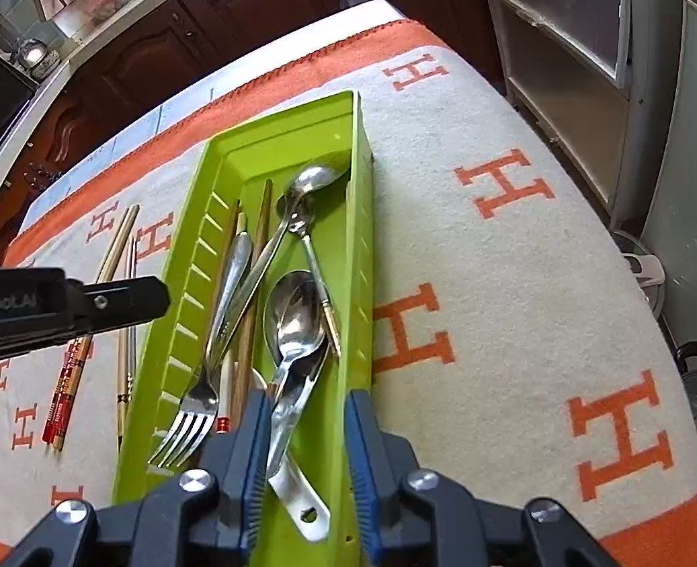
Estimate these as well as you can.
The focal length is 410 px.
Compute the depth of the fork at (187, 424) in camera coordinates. The range from the camera to the fork at (187, 424) is 19.3 centimeters.
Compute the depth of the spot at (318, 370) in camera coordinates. The range from the camera to the spot at (318, 370) is 19.9 centimeters.
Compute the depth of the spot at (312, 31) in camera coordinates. The range from the camera to the spot at (312, 31) is 44.4 centimeters.
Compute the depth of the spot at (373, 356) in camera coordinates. The range from the camera to the spot at (373, 356) is 20.2 centimeters.
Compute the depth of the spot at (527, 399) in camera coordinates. The range from the camera to the spot at (527, 399) is 16.4 centimeters.
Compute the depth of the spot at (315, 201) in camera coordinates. The range from the camera to the spot at (315, 201) is 26.7 centimeters.
